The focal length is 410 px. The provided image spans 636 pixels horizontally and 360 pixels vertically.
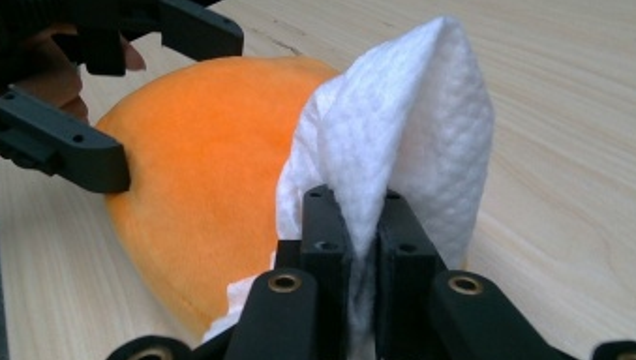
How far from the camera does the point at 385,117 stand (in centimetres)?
8.2

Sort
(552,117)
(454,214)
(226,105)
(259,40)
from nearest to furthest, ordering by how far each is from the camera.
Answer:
1. (454,214)
2. (226,105)
3. (552,117)
4. (259,40)

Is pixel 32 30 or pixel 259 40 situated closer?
pixel 32 30

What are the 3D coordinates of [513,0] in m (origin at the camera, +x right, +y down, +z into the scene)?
(0.168, -0.154, 0.355)

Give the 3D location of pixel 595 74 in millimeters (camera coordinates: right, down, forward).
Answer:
(178, -68, 265)

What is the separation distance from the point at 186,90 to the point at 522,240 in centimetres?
16.1

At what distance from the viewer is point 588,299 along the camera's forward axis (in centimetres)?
16.6

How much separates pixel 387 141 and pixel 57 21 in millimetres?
172

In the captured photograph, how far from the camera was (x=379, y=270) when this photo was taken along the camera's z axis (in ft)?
0.269

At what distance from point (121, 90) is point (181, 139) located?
0.288 m

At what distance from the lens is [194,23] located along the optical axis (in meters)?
0.178

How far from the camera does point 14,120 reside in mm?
121

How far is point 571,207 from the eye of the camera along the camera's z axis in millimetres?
198

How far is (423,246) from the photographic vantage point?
0.251 ft

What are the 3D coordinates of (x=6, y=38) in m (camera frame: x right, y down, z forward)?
(-0.126, -0.057, 0.162)

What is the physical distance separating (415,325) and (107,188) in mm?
106

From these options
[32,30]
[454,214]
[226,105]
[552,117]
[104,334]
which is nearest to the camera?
[454,214]

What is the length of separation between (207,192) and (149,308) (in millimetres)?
115

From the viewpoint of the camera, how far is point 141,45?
0.439 metres

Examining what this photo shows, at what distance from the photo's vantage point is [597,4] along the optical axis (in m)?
0.325

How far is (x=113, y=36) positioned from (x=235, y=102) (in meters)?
0.090

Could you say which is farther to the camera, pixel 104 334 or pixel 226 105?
pixel 104 334

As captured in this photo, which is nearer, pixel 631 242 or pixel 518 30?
pixel 631 242
